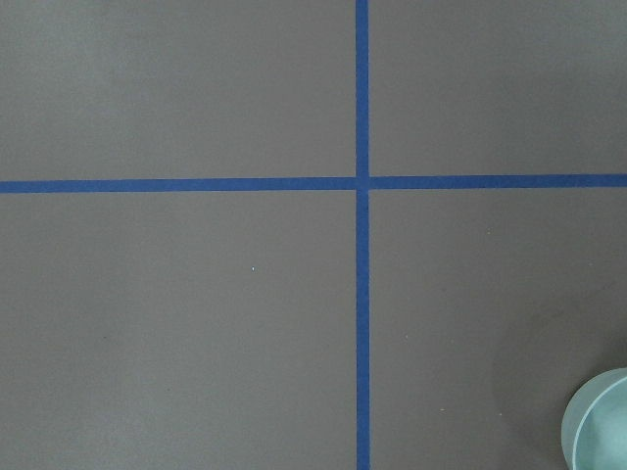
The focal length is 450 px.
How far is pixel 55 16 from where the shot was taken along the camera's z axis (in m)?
0.373

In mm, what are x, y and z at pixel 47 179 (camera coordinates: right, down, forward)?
(-216, -47, 369)

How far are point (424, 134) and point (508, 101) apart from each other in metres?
0.068

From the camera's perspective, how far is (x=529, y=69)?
0.346 metres

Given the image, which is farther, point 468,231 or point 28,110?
point 28,110

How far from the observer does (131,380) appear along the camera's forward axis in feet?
1.187

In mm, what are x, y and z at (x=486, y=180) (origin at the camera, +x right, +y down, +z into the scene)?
(132, -43, 346)

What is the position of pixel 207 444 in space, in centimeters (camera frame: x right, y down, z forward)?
(-8.3, 16.2, 35.6)

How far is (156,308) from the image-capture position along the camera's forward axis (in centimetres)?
36.2

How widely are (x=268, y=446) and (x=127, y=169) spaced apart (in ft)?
0.804

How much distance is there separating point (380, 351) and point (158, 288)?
182 millimetres

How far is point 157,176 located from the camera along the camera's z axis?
1.195ft

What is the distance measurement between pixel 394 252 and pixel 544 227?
4.45 inches

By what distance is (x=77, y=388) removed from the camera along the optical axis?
1.196 feet

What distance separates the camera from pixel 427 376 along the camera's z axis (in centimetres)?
34.5

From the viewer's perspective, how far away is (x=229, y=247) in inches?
14.13

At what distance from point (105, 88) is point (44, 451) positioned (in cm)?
29.9

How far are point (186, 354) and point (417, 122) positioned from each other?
256mm

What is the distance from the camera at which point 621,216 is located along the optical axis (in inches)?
13.29
